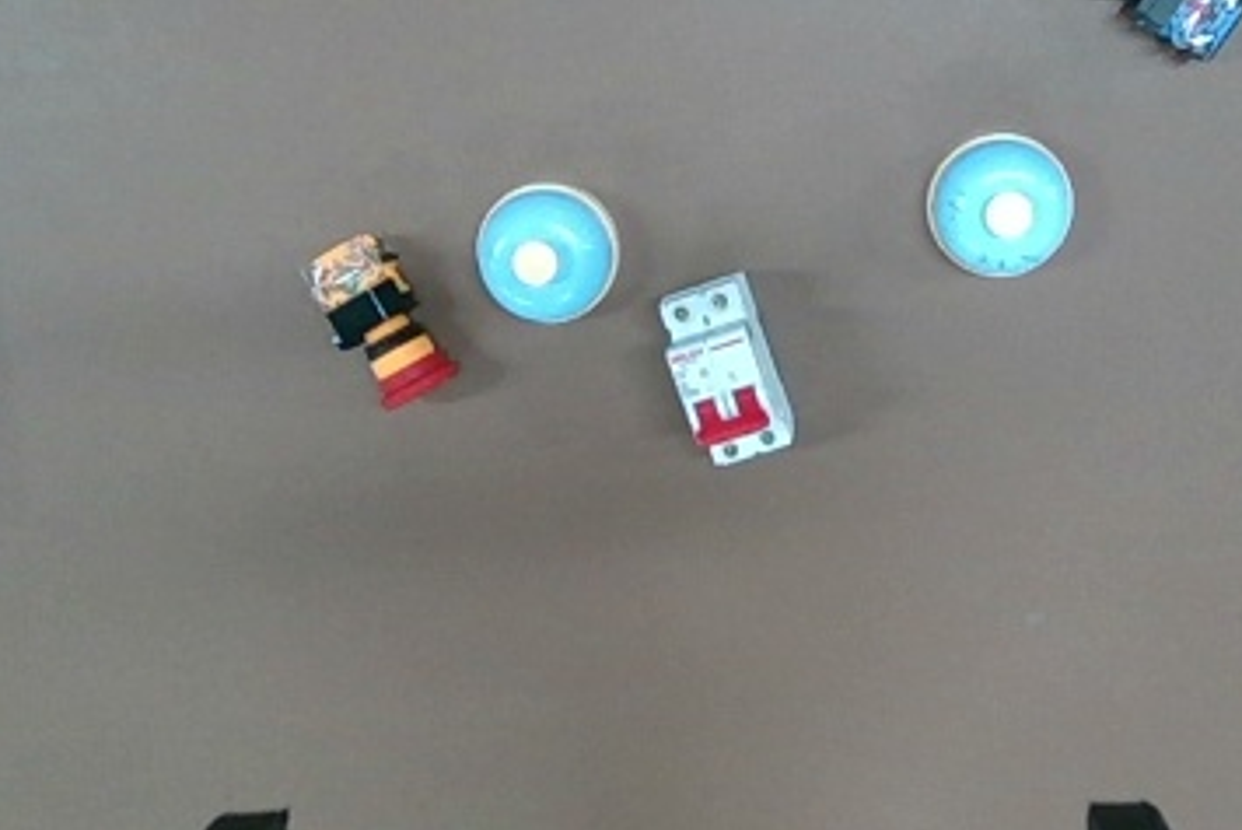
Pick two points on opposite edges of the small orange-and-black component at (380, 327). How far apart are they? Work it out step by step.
Real size ≈ 7.6 cm
Endpoints: (335, 246), (419, 395)
Size in the image = √((419 − 335)² + (395 − 246)²) = 171 px
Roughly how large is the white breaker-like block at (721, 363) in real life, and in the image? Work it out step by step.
Real size ≈ 7.4 cm
Endpoints: (696, 289), (751, 452)
Size in the image = √((751 − 696)² + (452 − 289)²) = 172 px
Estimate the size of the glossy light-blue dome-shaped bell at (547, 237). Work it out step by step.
Real size ≈ 6.2 cm
Endpoints: (547, 183), (547, 323)
Size in the image = 323 − 183 = 140 px
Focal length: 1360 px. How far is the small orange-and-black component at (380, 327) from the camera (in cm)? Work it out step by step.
Distance from the camera = focal length × real size / size in the image = 1360 × 7.6 / 171 = 60.4 cm
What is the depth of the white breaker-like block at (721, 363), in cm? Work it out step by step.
Distance from the camera = focal length × real size / size in the image = 1360 × 7.4 / 172 = 58.5 cm
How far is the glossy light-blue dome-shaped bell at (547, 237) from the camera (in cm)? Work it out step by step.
Distance from the camera = focal length × real size / size in the image = 1360 × 6.2 / 140 = 60.2 cm
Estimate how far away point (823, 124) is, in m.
0.609
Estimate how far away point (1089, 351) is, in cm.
62.4
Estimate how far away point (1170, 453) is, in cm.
63.2
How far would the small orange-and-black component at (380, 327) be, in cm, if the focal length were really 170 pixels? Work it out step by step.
Distance from the camera = focal length × real size / size in the image = 170 × 7.6 / 171 = 7.6 cm
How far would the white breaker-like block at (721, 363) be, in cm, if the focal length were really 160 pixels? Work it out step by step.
Distance from the camera = focal length × real size / size in the image = 160 × 7.4 / 172 = 6.9 cm
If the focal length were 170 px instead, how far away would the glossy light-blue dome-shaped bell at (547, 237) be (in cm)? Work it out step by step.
Distance from the camera = focal length × real size / size in the image = 170 × 6.2 / 140 = 7.5 cm
